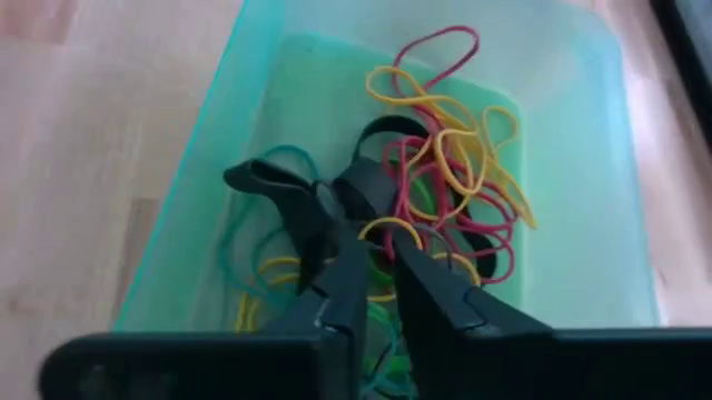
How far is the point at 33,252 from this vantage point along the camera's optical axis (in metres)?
0.150

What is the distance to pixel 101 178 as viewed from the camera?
166mm

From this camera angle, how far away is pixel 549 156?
0.791 ft

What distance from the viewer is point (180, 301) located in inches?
6.20

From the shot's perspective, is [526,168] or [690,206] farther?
[690,206]

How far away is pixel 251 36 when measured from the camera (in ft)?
0.701

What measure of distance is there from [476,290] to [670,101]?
33.8cm

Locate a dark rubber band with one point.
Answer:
(300,193)

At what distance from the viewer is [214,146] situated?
0.185 m

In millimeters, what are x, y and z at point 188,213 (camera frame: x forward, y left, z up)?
(171, 78, -7)

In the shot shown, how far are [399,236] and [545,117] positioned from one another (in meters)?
0.165

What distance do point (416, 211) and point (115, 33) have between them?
18.5cm

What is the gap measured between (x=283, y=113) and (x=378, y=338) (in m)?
0.127

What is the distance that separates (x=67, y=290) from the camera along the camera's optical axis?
5.85 inches

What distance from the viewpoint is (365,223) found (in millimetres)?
159

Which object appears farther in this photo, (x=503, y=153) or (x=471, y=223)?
(x=503, y=153)

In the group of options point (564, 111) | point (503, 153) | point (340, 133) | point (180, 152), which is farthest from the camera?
point (564, 111)

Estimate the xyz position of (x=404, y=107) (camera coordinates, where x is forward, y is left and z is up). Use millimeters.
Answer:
(218, -30, 55)
